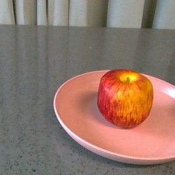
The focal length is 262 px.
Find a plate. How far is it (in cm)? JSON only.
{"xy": [74, 128], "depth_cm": 32.4}
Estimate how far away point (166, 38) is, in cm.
65.9
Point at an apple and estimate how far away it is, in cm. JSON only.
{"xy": [126, 98], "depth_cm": 30.4}
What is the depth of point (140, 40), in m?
0.644
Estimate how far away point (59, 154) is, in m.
0.301
